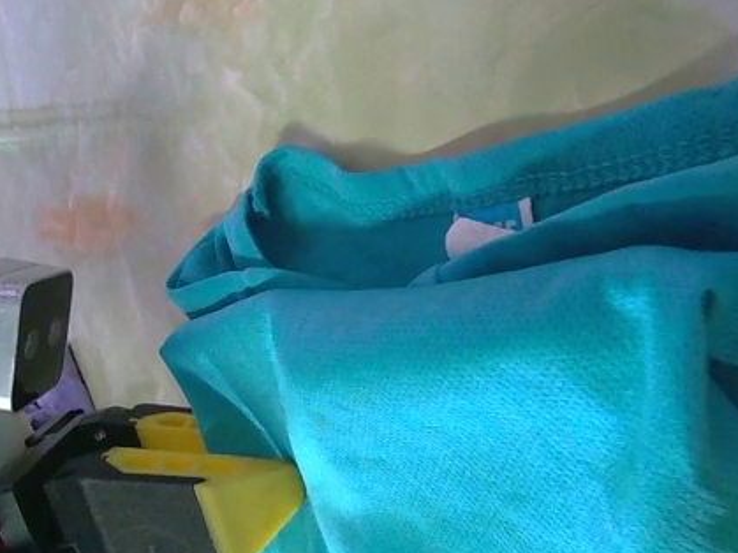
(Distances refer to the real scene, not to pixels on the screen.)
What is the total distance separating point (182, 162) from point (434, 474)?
0.558 feet

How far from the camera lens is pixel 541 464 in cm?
13.6

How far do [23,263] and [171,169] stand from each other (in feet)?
0.231

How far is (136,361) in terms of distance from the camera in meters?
0.381

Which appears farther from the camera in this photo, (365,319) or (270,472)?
(270,472)

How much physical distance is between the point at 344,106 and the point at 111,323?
261 mm

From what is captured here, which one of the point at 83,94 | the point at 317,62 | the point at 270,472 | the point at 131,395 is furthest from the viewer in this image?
the point at 131,395

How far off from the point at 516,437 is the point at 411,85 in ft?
0.281

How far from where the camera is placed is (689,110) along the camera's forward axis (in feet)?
0.363

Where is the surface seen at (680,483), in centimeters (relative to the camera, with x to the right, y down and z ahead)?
(5.2, 3.4, 10.8)

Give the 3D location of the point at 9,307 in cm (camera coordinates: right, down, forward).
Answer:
(-10.4, 0.9, 20.7)

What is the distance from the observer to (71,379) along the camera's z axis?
1.567 feet

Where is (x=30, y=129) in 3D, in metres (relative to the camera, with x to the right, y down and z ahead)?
(-0.200, -0.086, 0.431)

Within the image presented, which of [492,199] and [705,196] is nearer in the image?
[705,196]

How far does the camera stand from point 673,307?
0.349 ft

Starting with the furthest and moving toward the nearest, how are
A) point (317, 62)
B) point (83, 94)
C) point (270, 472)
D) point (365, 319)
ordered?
point (83, 94) → point (270, 472) → point (317, 62) → point (365, 319)

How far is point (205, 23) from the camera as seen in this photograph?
237 mm

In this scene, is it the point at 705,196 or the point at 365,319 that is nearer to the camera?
the point at 705,196

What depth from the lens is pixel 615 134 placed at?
0.401 feet

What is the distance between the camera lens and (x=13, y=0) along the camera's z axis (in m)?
0.394

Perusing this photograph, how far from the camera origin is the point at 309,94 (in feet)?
0.655

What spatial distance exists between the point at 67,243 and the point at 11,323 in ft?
0.775

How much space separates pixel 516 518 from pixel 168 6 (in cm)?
20.9
